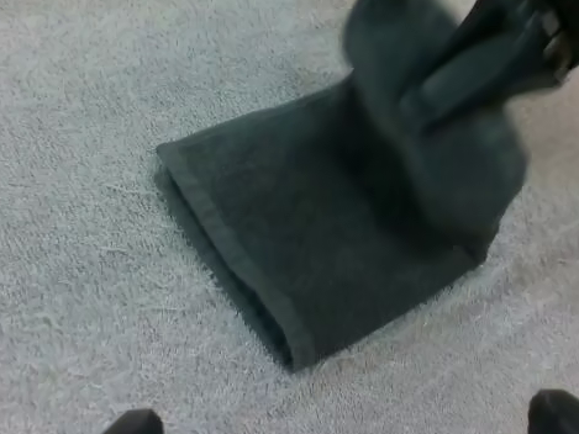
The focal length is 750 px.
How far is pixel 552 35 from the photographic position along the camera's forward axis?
0.323 meters

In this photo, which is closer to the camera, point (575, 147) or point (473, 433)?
point (473, 433)

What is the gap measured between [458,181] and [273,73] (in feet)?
0.419

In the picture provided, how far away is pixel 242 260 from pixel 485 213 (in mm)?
124

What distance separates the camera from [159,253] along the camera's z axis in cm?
35.1

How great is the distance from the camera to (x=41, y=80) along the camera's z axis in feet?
1.243

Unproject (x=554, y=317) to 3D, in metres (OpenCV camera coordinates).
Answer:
(0.145, 0.055, 0.405)

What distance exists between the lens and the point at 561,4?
12.61 inches

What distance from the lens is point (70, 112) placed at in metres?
0.375

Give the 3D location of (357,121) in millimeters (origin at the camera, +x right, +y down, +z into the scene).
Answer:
(38, -54, 425)

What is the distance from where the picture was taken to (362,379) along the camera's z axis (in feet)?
1.152

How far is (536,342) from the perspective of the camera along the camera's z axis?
1.290 ft

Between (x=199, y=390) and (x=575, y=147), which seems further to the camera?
(x=575, y=147)

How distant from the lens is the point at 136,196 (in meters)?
0.363

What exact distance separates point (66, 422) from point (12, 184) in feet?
0.369

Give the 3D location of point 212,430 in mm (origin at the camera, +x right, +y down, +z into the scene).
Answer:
(-33, 91, 317)

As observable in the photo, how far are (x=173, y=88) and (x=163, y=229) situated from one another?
8.6 cm

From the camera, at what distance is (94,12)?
41.1cm

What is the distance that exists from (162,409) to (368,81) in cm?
18.2

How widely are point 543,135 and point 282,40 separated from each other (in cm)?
17.4
